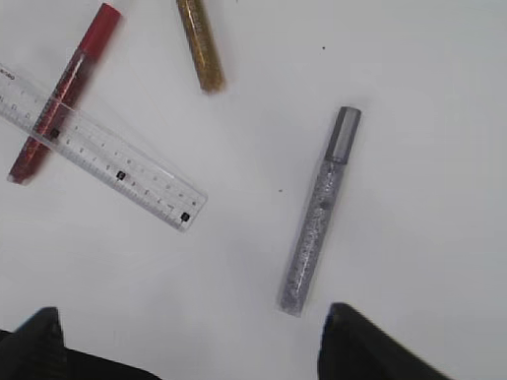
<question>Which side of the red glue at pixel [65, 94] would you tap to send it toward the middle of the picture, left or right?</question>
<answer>left</answer>
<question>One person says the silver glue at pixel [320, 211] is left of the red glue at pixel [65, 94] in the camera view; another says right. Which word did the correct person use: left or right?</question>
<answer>right</answer>
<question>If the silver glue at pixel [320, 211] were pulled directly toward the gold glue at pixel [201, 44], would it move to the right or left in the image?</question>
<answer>left</answer>
